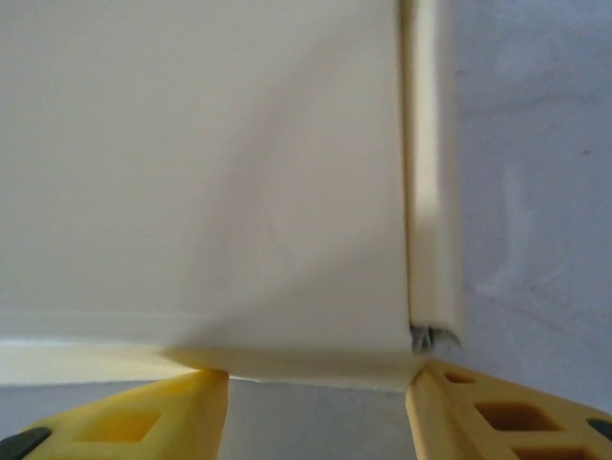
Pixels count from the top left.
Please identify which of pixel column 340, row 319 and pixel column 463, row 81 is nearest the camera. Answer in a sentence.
Of pixel column 463, row 81 and pixel column 340, row 319, the one nearer the lens is pixel column 340, row 319.
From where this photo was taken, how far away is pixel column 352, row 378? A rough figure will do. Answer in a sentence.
The image puts pixel column 352, row 378 at a depth of 88 mm.
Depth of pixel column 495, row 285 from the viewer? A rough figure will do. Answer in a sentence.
Pixel column 495, row 285 lies at roughly 99 mm from the camera.
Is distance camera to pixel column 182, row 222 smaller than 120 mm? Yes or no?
Yes.
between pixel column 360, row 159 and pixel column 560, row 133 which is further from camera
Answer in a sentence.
Of pixel column 360, row 159 and pixel column 560, row 133, the one with the larger depth is pixel column 560, row 133.
